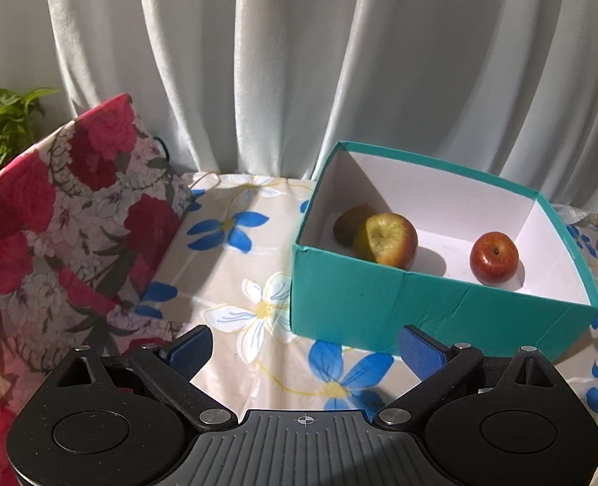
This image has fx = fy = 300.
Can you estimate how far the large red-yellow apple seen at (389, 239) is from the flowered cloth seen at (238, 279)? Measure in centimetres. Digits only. 16.6
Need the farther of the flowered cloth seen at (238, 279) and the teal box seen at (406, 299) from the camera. flowered cloth
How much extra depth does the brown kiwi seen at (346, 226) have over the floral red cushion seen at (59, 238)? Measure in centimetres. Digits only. 12.9
